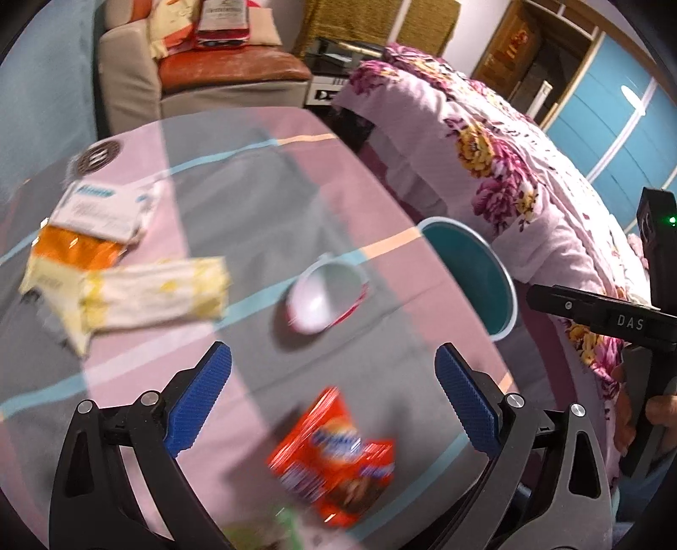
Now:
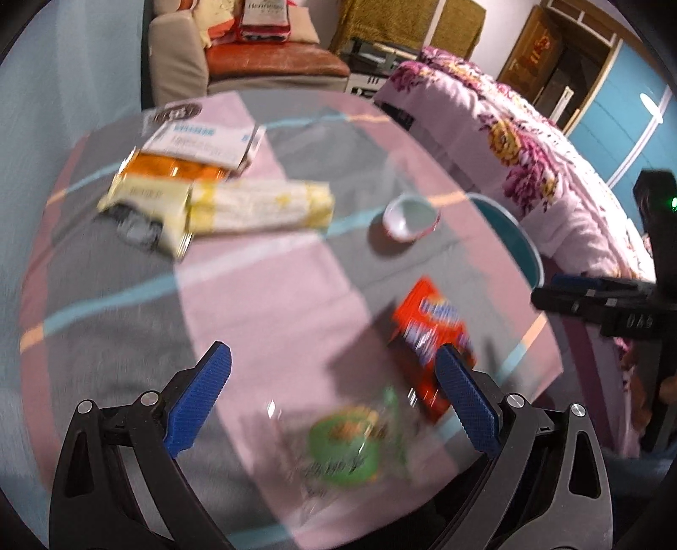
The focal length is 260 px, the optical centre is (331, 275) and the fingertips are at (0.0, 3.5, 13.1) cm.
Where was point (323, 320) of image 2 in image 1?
[215, 432]
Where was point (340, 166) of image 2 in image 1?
[254, 217]
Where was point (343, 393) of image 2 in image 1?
[241, 504]
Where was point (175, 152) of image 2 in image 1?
[75, 226]
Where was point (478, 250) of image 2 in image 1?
[425, 312]
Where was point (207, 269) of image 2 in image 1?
[106, 369]
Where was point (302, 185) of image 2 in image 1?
[191, 263]
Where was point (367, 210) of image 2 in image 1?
[274, 284]
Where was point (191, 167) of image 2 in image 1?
[89, 243]
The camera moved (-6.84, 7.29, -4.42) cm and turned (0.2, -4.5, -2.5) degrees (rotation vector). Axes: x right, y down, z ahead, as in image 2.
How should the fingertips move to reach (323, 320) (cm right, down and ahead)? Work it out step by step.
In image 1: (215, 432)
Lens distortion: too large to triangulate
Depth ≈ 19.5 cm
Right of the camera = (x - centre x) * depth / focal length = (323 - 331) * 19.5 / 260 = -0.6 cm
Down from the camera = (y - centre y) * depth / focal length = (320 - 275) * 19.5 / 260 = 3.4 cm
Offset = (right, down, depth) - fingertips = (-0.6, 3.4, 19.5) - (0.0, 3.5, 13.1) = (-0.6, -0.1, 6.4) cm
Between the fingers? no
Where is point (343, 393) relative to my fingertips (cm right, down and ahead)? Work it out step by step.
In image 1: (241, 504)
Lens distortion: too large to triangulate
Depth ≈ 17.0 cm
Right of the camera ≈ 0.9 cm
Down from the camera ≈ 8.3 cm
Offset = (right, down, depth) - fingertips = (0.9, 8.3, 17.0) - (0.0, 3.5, 13.1) = (0.9, 4.8, 3.9) cm
Between the fingers? no
